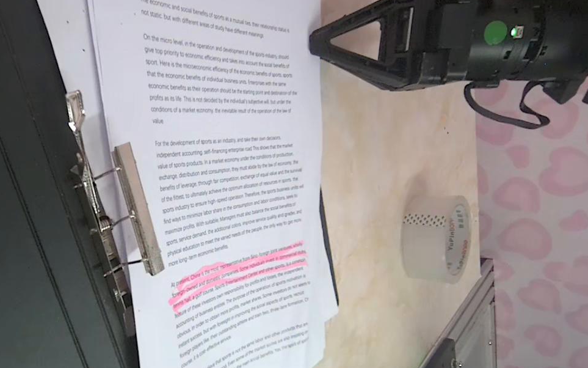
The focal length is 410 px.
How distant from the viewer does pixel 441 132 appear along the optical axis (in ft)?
2.062

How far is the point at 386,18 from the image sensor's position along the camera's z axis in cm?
36.6

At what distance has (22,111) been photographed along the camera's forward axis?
18.1cm

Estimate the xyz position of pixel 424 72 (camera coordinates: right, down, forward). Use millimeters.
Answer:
(87, -72, 345)

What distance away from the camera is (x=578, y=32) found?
36.5 cm

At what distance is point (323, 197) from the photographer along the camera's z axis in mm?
400

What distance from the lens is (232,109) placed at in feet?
0.986

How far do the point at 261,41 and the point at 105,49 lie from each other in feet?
0.446

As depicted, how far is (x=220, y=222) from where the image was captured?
0.288 m

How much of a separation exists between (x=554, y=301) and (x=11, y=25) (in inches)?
35.04

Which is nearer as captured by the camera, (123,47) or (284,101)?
(123,47)

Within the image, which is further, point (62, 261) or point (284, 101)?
point (284, 101)

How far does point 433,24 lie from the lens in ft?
1.120

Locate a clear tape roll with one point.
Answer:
[436,236]

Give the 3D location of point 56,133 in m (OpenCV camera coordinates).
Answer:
(-0.122, -0.026, 0.195)

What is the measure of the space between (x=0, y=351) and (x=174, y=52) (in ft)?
0.622

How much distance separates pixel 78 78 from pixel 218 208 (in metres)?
0.123

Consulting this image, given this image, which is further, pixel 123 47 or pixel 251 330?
pixel 251 330
